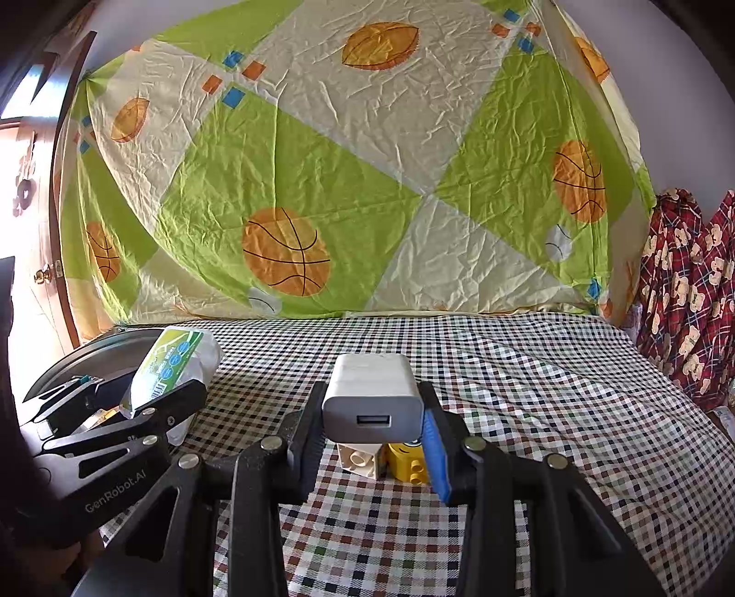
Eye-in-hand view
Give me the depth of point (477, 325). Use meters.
Approximately 0.437 meters.
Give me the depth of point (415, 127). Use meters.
Approximately 0.372 meters.
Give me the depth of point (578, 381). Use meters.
Approximately 0.264 meters.
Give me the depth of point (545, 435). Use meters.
Approximately 0.201 meters.
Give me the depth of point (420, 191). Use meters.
Approximately 0.410 meters.
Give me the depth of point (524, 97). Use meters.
Approximately 0.330 meters.
